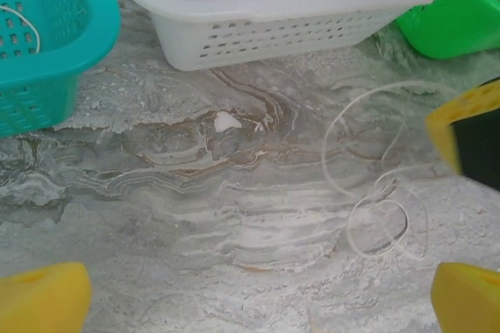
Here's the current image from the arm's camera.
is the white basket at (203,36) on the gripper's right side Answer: No.
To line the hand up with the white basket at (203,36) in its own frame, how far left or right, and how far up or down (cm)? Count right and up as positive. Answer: -3.6, 4.5
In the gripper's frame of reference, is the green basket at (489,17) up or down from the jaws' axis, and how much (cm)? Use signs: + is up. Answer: 5.2
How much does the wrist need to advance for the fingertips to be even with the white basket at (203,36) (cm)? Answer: 15.7
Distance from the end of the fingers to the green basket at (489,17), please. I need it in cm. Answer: 29.9
